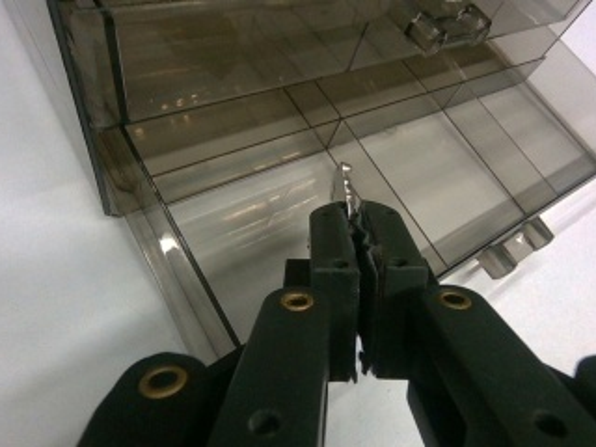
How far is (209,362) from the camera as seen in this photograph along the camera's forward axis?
114mm

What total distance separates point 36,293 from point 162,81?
0.069m

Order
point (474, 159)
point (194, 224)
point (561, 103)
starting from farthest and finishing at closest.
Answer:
point (561, 103), point (474, 159), point (194, 224)

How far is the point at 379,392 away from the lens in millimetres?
123

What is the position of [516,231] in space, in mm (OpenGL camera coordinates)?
(82, -3, -148)

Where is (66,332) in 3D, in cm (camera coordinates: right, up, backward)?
(-6.3, -2.9, -11.1)

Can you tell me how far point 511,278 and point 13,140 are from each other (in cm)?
18.6

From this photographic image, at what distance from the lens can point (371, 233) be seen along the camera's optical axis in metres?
0.089

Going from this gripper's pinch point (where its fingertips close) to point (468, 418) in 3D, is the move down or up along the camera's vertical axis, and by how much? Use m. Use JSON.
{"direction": "down", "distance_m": 0.018}

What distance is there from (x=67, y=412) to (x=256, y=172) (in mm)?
91

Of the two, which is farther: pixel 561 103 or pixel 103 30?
pixel 561 103

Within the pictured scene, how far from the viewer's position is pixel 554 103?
21.4 cm

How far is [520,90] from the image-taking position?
0.221 m

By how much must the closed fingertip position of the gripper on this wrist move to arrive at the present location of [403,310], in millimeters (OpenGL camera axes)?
(6, -9, 37)

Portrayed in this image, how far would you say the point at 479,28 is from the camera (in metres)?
0.143

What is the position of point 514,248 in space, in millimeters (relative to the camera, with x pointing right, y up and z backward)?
(80, -9, -145)

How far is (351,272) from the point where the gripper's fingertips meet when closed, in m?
0.037

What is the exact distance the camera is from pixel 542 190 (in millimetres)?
185

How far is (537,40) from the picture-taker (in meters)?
0.198

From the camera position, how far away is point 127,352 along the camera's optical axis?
0.112 metres

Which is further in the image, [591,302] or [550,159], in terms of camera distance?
[550,159]

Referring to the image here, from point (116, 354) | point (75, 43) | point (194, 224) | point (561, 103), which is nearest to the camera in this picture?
point (75, 43)

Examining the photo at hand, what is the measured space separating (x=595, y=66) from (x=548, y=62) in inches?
3.48

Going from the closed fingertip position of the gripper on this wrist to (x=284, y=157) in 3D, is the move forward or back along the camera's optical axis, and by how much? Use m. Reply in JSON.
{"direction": "forward", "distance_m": 0.042}

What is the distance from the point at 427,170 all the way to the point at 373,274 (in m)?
0.108

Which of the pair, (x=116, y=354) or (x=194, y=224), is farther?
(x=194, y=224)

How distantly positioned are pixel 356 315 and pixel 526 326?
0.105 meters
